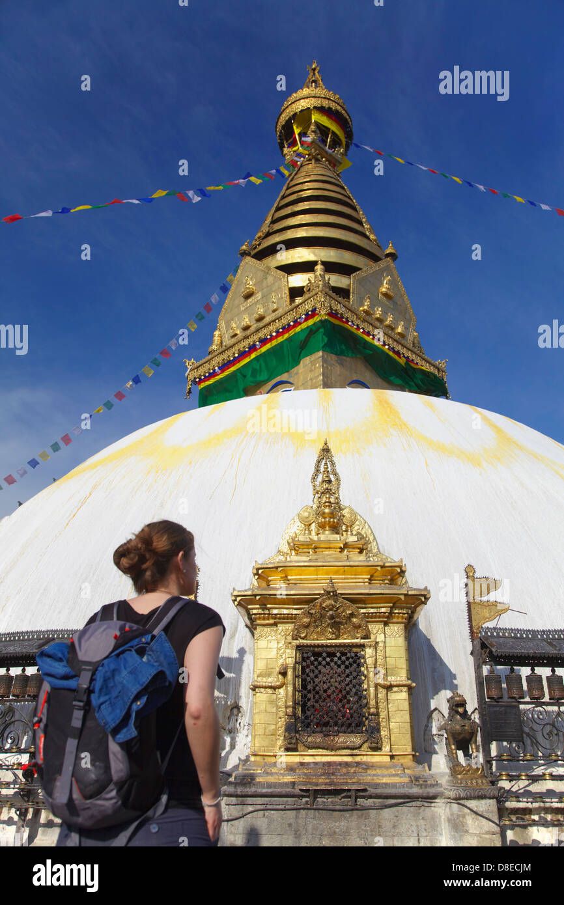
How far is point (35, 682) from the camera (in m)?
5.199
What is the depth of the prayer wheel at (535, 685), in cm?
486.7
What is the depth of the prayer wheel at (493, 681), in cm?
483.6
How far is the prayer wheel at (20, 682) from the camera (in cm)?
523.0
